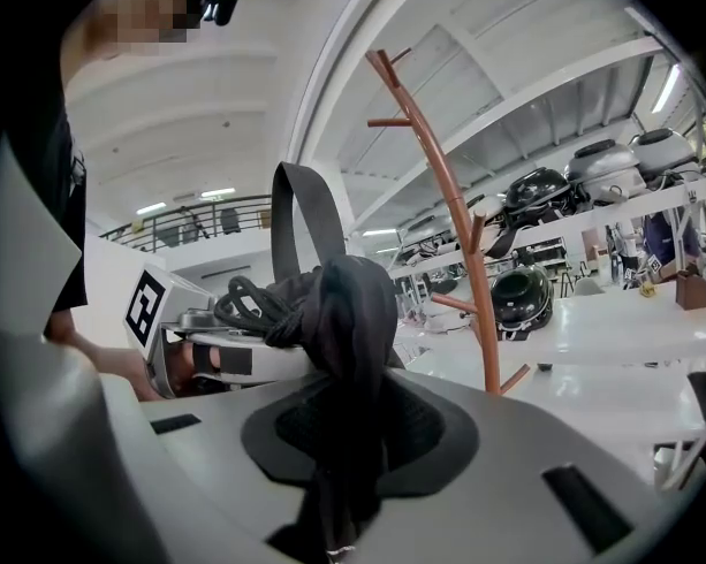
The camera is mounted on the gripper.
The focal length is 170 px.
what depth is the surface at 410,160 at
2.18 meters.
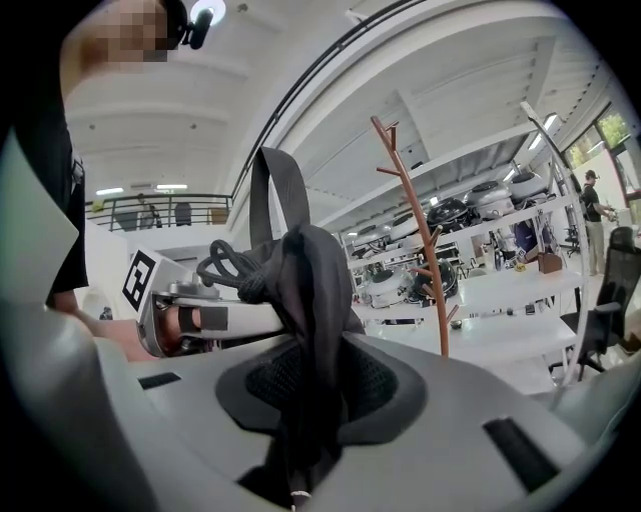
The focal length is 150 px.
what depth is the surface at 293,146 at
1.38 meters.
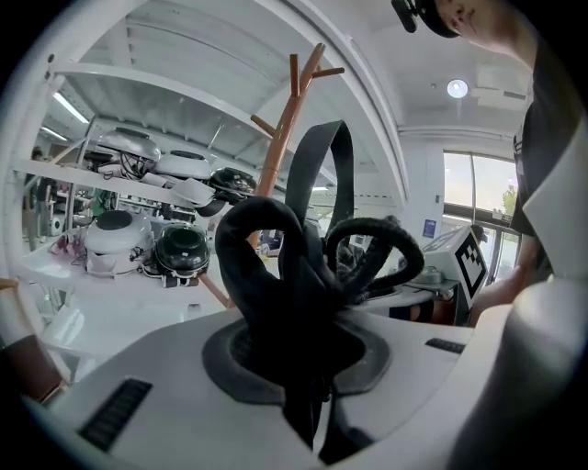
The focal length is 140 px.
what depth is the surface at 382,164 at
1.90 meters.
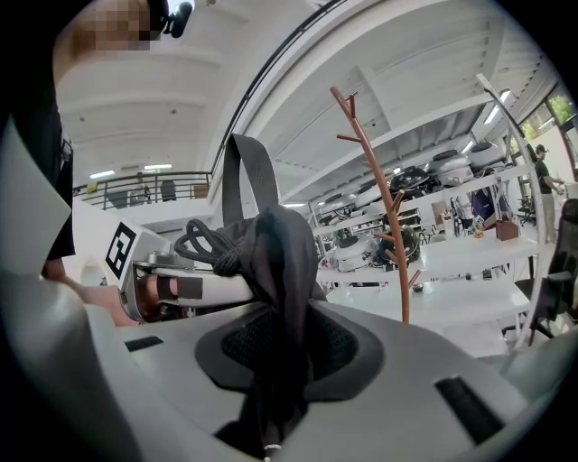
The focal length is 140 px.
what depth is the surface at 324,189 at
1.60 meters.
